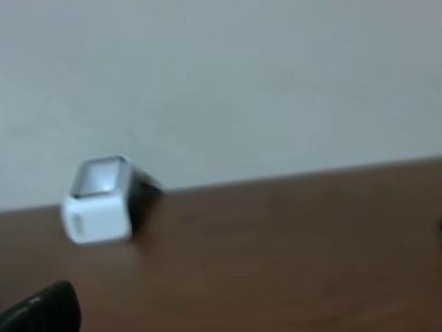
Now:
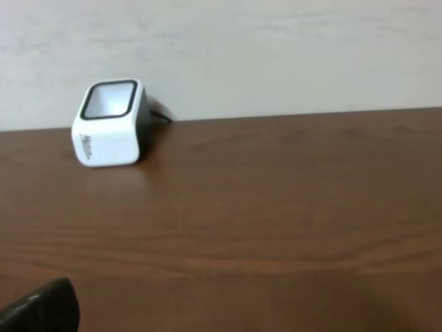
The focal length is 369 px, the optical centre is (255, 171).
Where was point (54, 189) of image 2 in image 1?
[47, 270]
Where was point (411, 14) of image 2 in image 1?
[376, 79]
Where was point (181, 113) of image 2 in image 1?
[171, 183]
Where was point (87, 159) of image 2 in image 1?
[79, 237]
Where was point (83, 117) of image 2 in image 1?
[73, 195]
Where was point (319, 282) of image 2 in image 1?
out of view
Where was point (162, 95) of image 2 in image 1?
[151, 167]
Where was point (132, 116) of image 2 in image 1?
[120, 192]
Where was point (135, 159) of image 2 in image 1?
[125, 234]
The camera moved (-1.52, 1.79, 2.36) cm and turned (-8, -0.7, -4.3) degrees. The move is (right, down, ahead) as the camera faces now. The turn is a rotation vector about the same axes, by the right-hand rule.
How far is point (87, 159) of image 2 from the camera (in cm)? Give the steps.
In image 1: (79, 237)
Lens distortion: small
With the camera's turn undone = (79, 237) rotated by (8, 0.7, 4.3) degrees = (84, 172)
Parallax in y = 172 - 159 = 13 px
Pixels from centre = 172 - 171 = 1 px
Depth = (focal length * move down - pixels from centre * move ahead) / parallax = (369 * 1.79 - 1 * 2.36) / 13 = (660.51 - 2.36) / 13 = 658.15 / 13 = 50.6 cm
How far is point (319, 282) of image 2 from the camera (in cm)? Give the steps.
In image 1: out of view, so can't triangulate
Depth ≈ 31.1 cm
